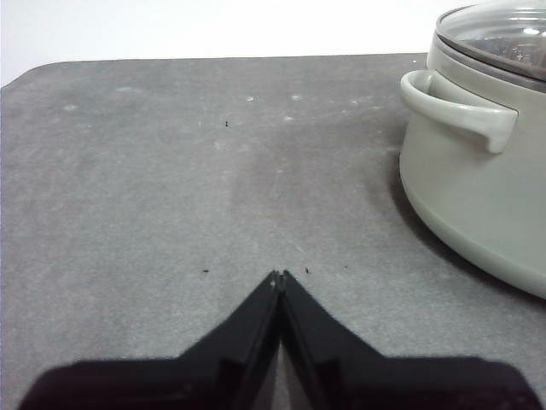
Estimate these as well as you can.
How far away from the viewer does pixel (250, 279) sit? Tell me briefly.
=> Close to 26.7 centimetres.
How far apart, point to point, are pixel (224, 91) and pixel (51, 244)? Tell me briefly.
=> It comes to 34.5 centimetres.
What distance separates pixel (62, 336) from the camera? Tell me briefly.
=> Its depth is about 23.1 centimetres.
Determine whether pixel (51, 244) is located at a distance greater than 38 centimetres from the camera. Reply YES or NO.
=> NO
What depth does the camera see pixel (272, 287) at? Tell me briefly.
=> 11.5 centimetres, roughly.
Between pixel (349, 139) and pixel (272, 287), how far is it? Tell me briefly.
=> Around 34.8 centimetres, point to point.
